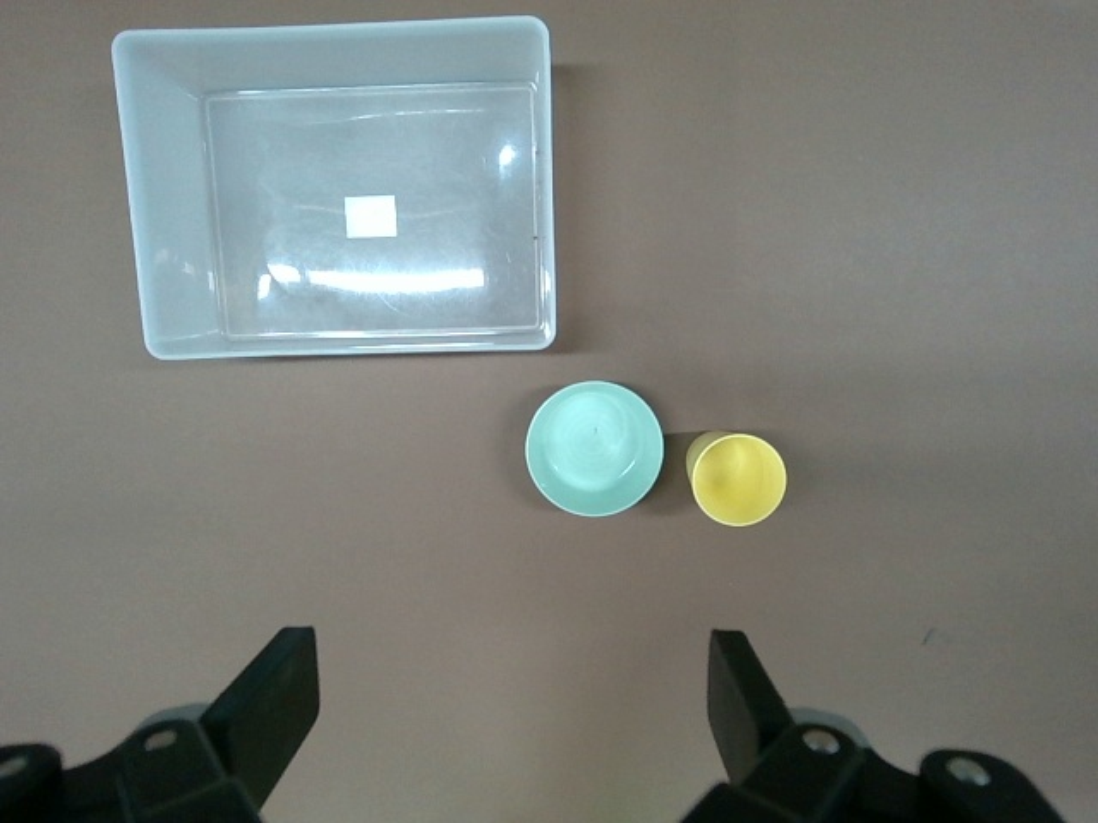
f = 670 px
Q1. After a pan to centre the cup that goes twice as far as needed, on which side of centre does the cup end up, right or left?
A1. left

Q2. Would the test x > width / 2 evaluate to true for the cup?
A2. yes

